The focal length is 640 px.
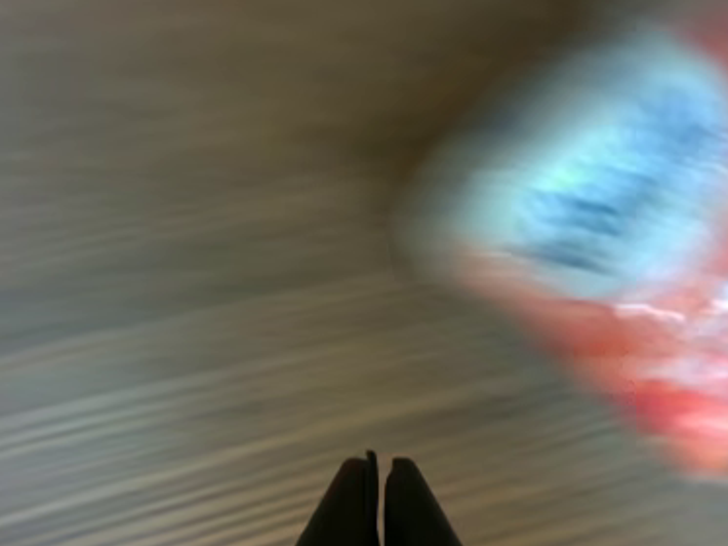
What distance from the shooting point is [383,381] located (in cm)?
12.8

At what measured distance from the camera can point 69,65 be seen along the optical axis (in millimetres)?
96

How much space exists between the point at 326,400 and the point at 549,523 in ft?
0.22

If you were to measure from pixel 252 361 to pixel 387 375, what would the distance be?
0.03 m

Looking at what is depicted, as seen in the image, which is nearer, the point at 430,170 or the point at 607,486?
the point at 430,170

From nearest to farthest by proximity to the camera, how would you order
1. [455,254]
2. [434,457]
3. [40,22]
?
1. [40,22]
2. [455,254]
3. [434,457]

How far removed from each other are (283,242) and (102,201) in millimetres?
31

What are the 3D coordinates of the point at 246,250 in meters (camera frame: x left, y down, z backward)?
(0.021, -0.004, -0.113)

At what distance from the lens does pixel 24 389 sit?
120mm

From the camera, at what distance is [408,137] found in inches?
4.20

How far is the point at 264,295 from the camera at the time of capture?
0.384 ft

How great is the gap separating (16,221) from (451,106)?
0.246 ft

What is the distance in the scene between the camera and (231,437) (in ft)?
0.43

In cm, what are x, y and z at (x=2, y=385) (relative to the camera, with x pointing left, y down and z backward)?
(6.7, 2.1, -11.9)

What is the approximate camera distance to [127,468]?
0.430 feet

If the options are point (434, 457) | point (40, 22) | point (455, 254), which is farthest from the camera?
point (434, 457)

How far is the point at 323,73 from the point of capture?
101 mm

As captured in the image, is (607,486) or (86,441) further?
(607,486)

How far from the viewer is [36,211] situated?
0.11 m

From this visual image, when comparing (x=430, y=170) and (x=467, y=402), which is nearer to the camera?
(x=430, y=170)

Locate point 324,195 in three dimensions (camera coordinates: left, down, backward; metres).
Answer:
(0.007, -0.013, -0.110)

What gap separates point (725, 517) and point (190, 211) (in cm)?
15.0

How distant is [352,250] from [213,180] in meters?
0.03
